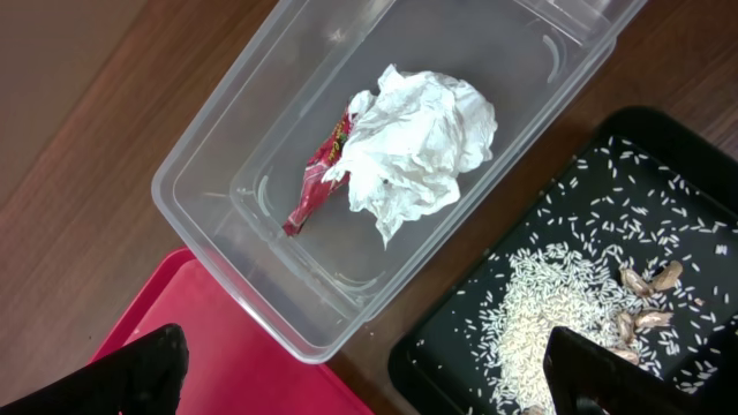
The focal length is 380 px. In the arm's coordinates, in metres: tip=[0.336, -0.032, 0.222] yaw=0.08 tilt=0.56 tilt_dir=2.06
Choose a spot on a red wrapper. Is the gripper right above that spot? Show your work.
Red wrapper: at (318, 189)
Spot straight below the gripper: (433, 269)
Gap right in the image ≈ -0.097 m
Gap up in the image ≈ 0.069 m
Image right, in the arm's axes = (cos(yaw), sin(yaw)) = (cos(0.08), sin(0.08)) = (0.997, 0.080)
Image up, in the arm's axes = (-sin(yaw), cos(yaw)) = (-0.080, 0.997)
Move = gap right × image right + gap up × image up = -0.097 × (0.997, 0.080) + 0.069 × (-0.080, 0.997) = (-0.102, 0.061) m
New position = tip + move = (0.336, -0.032) + (-0.102, 0.061) = (0.234, 0.029) m
Length of the move = √((-0.102)² + 0.061²) = 0.119 m
Lined up (within 0.02 m)? 0.119 ≥ 0.02, so no
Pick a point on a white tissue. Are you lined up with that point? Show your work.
White tissue: at (419, 142)
Spot straight below the gripper: (433, 269)
Gap right in the image ≈ -0.007 m
Gap up in the image ≈ 0.102 m
Image right, in the arm's axes = (cos(yaw), sin(yaw)) = (cos(0.08), sin(0.08)) = (0.997, 0.080)
Image up, in the arm's axes = (-sin(yaw), cos(yaw)) = (-0.080, 0.997)
Move = gap right × image right + gap up × image up = -0.007 × (0.997, 0.080) + 0.102 × (-0.080, 0.997) = (-0.015, 0.101) m
New position = tip + move = (0.336, -0.032) + (-0.015, 0.101) = (0.321, 0.069) m
Length of the move = √((-0.015)² + 0.101²) = 0.102 m
Lined up (within 0.02 m)? 0.102 ≥ 0.02, so no
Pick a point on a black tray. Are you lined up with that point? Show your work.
Black tray: at (436, 376)
Spot straight below the gripper: (433, 269)
Gap right in the image ≈ 0.002 m
Gap up in the image ≈ -0.088 m
Image right, in the arm's axes = (cos(yaw), sin(yaw)) = (cos(0.08), sin(0.08)) = (0.997, 0.080)
Image up, in the arm's axes = (-sin(yaw), cos(yaw)) = (-0.080, 0.997)
Move = gap right × image right + gap up × image up = 0.002 × (0.997, 0.080) + (-0.088) × (-0.080, 0.997) = (0.009, -0.088) m
New position = tip + move = (0.336, -0.032) + (0.009, -0.088) = (0.345, -0.120) m
Length of the move = √(0.009² + (-0.088)²) = 0.088 m
Lined up (within 0.02 m)? 0.088 ≥ 0.02, so no
